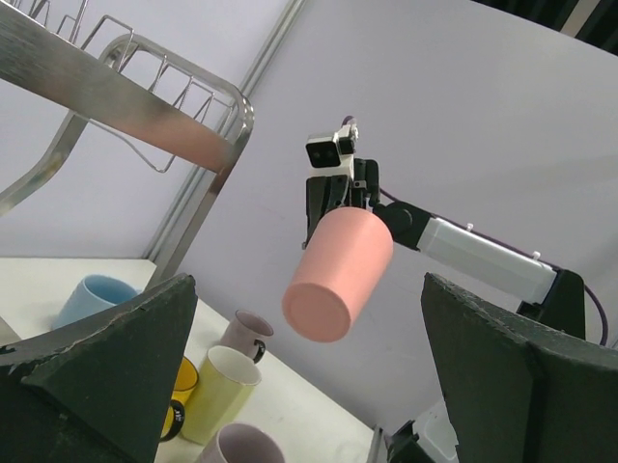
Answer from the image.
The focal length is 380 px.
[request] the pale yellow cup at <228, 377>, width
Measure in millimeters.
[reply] 66
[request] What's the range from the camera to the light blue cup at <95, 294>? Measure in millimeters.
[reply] 586
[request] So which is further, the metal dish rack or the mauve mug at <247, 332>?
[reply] metal dish rack
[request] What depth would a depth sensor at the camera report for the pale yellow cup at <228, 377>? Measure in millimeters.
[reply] 479
